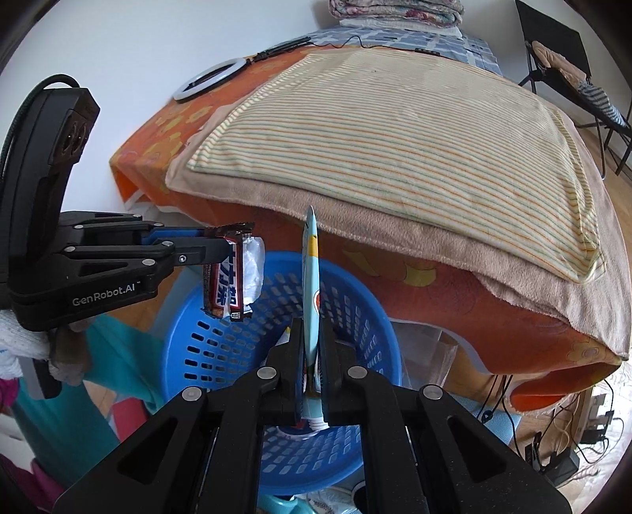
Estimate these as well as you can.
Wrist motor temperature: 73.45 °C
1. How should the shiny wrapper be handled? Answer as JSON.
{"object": "shiny wrapper", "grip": "light pinch", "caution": "thin and easily crumpled or torn"}
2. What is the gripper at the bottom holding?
A flat, pale-blue tube or packet
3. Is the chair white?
No, it's black.
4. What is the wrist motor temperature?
73.45 °C
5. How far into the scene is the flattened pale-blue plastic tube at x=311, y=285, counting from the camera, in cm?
10.8
